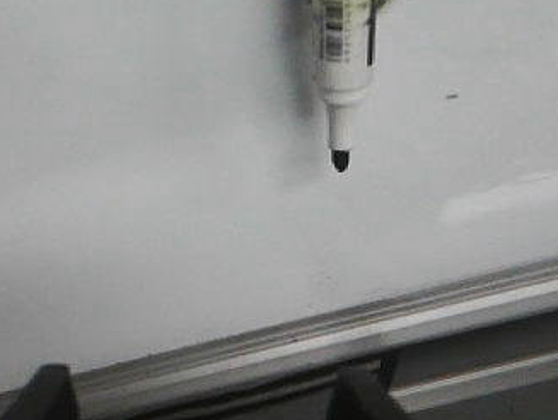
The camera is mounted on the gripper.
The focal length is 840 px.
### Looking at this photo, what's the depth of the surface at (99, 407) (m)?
0.274 meters

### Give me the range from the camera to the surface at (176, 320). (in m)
0.269 meters

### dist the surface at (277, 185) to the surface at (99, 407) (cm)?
9.8 centimeters

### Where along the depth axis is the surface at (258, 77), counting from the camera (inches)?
8.7 inches

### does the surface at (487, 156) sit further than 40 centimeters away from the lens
no

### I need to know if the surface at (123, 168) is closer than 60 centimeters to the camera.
yes

